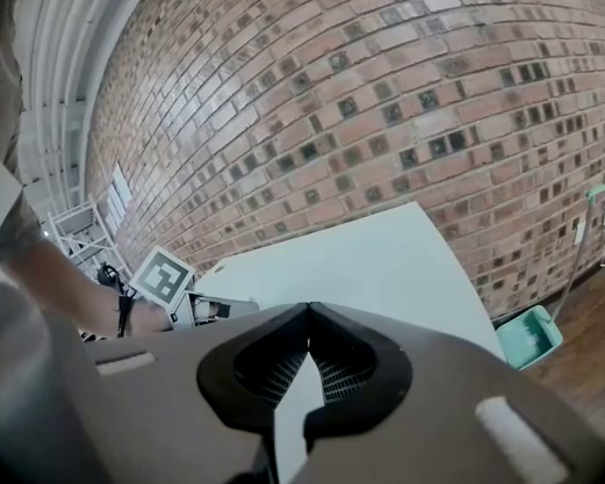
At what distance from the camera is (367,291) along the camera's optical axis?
247 millimetres

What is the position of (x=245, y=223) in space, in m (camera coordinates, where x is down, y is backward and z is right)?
(-0.068, -0.646, -0.216)

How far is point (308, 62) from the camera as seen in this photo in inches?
12.19

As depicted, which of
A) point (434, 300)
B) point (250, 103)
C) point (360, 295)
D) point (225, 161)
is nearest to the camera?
point (434, 300)

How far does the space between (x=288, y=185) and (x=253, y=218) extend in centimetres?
19.6

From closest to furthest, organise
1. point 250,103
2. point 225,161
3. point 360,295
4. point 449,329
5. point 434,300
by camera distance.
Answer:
point 449,329
point 434,300
point 360,295
point 250,103
point 225,161

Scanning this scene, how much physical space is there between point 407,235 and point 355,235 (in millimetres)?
128

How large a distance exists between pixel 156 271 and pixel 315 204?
42.5 centimetres

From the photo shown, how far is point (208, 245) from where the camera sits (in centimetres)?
79.9

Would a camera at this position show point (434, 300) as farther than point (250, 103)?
No

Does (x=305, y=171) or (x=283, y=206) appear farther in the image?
(x=283, y=206)

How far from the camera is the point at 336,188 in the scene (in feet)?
1.540

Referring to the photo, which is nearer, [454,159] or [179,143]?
[454,159]

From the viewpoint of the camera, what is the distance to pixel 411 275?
0.741 feet

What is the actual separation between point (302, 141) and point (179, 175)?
1.927ft

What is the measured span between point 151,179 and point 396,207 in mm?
1133

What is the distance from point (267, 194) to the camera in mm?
551

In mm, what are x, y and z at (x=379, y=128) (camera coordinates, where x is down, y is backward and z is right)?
(-276, -352, 189)

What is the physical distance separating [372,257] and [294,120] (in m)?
0.400

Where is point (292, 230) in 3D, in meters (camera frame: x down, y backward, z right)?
(-0.039, -0.591, -0.036)

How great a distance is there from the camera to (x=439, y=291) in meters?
0.179

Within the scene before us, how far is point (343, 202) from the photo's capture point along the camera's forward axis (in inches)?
19.06

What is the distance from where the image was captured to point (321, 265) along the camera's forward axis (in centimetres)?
37.4
